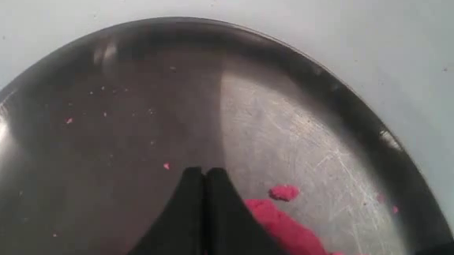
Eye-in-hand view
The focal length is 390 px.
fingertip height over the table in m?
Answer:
about 0.059 m
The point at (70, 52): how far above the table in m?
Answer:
about 0.016 m
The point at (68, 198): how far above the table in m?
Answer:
about 0.000 m
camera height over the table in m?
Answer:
about 0.166 m
